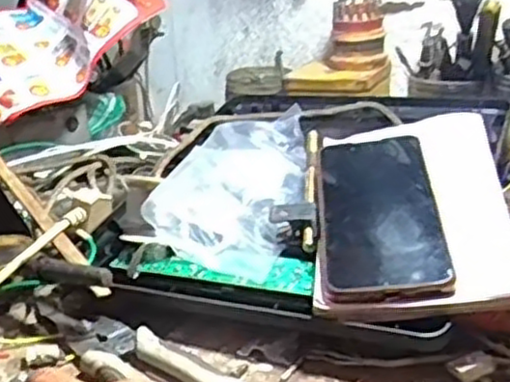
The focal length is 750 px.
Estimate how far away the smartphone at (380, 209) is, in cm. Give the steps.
Edges: (386, 138), (386, 297)
True size across the line of sight ~ 11.1 cm
Size in pixels = 297 - 138 = 159 px
Depth = focal length * true size / size in pixels = 750 * 11.1 / 159 = 52.4 cm
